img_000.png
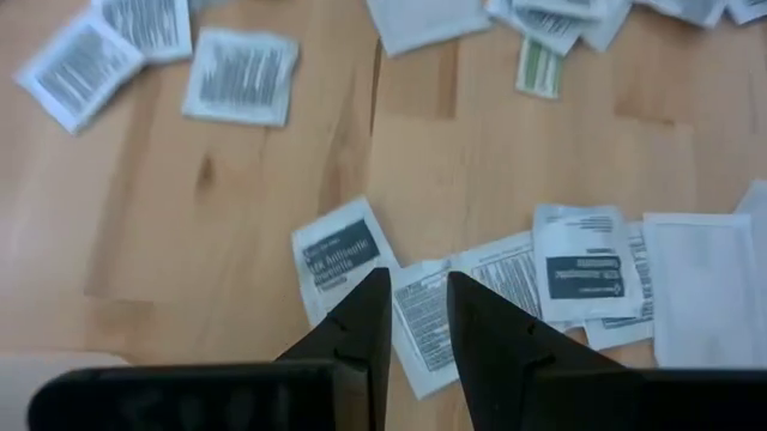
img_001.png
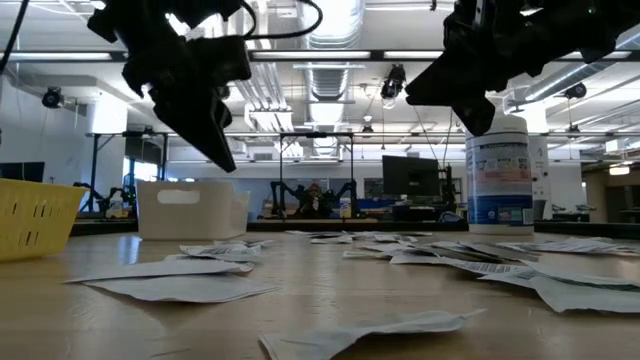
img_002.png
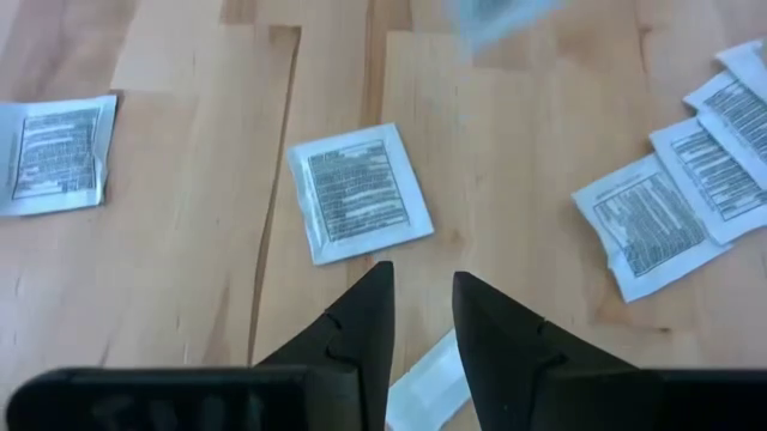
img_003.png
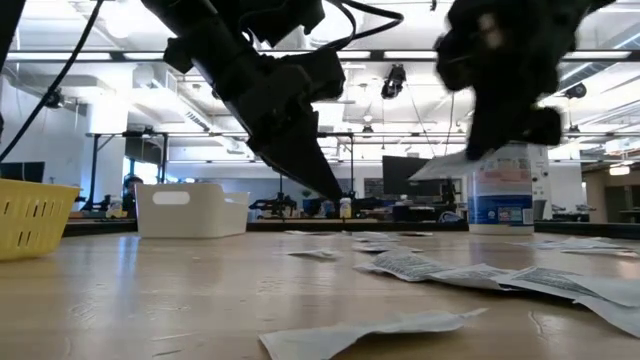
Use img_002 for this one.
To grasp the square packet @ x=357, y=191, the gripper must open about 52 millimeters.
